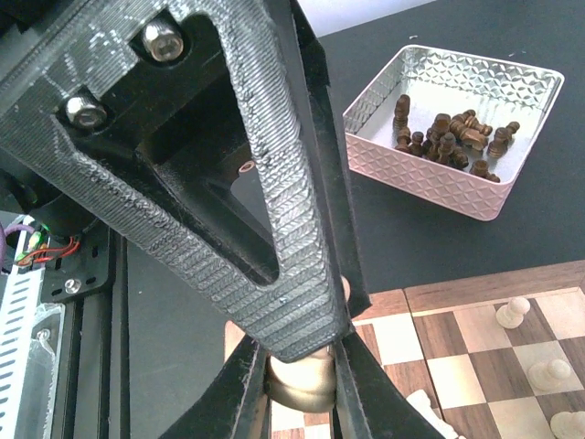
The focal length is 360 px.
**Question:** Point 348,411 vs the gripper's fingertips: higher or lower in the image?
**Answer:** lower

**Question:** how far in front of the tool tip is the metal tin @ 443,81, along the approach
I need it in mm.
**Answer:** roughly 398 mm

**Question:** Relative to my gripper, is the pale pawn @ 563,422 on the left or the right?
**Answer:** right

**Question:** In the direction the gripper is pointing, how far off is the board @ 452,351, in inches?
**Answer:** roughly 4.4 in

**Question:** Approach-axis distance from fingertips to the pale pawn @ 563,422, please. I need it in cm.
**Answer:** roughly 6.9 cm

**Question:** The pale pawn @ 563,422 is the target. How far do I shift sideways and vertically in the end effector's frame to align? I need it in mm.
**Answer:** 159 mm right and 129 mm down

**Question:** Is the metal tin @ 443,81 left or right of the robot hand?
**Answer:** right

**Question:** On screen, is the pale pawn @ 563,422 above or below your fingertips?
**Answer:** below

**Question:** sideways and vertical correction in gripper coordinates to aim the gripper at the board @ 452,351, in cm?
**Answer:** 10.8 cm right and 11.6 cm down

